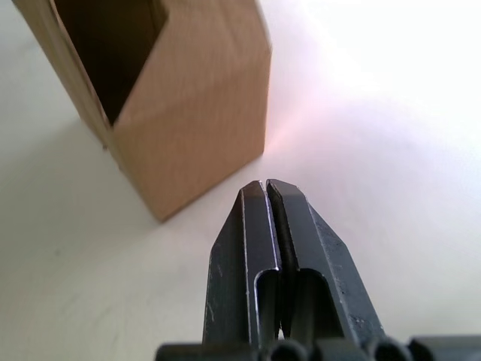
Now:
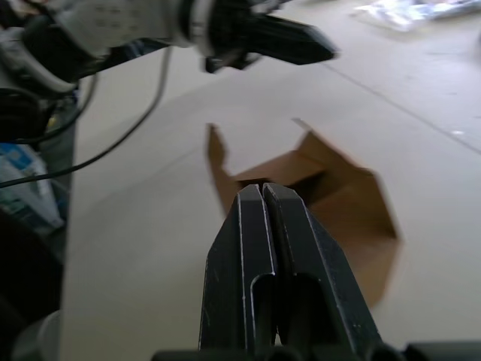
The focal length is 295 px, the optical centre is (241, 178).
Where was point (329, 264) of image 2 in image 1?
on the gripper
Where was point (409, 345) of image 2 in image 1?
on the gripper
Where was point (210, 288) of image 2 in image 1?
on the gripper
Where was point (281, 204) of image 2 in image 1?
on the gripper
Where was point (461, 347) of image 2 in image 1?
on the gripper
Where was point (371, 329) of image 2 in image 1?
on the gripper
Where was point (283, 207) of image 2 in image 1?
on the gripper
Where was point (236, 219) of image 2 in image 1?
on the gripper
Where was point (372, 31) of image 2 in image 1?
out of view
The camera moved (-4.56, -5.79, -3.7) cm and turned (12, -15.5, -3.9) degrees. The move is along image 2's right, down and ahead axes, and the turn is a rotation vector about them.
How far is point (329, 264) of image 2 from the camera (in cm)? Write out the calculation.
In image 1: it moves with the camera, so can't triangulate
Depth: about 6.1 cm
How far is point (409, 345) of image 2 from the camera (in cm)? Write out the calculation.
In image 1: it moves with the camera, so can't triangulate
Depth: about 5.0 cm
